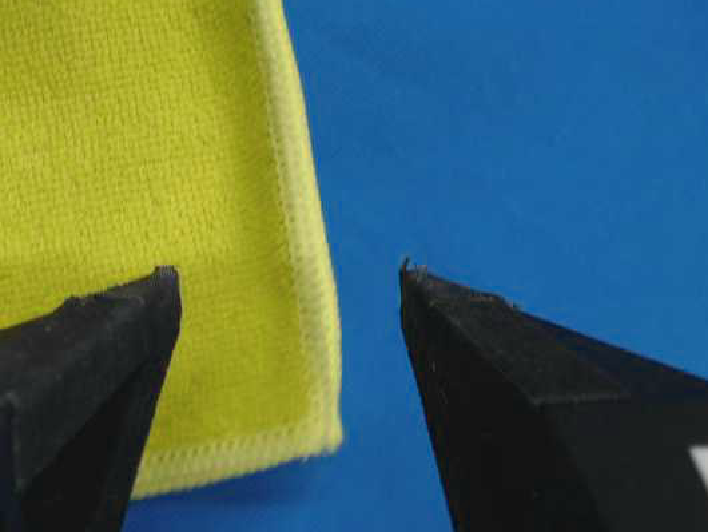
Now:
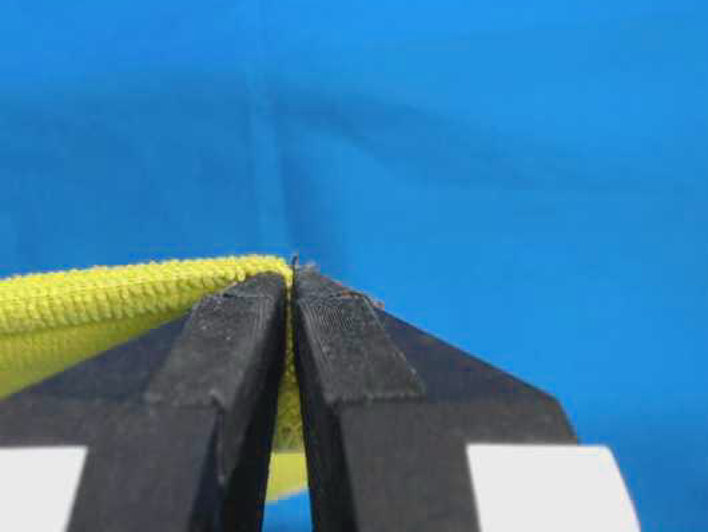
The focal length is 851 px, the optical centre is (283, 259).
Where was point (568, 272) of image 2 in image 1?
out of view
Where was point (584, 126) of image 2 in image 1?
out of view
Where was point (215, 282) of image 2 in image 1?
moved
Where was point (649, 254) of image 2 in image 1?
out of view
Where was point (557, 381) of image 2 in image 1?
out of view
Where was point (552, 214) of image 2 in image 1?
out of view
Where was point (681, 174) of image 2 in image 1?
out of view
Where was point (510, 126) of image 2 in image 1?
out of view
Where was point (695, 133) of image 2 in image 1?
out of view
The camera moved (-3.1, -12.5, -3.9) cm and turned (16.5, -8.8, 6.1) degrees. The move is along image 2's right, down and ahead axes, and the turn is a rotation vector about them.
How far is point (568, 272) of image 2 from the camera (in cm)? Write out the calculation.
Same point in image 1: out of view, so can't triangulate
Depth by eye ≈ 26.8 cm
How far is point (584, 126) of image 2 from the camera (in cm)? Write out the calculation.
Same point in image 1: out of view, so can't triangulate
Depth by eye ≈ 28.4 cm
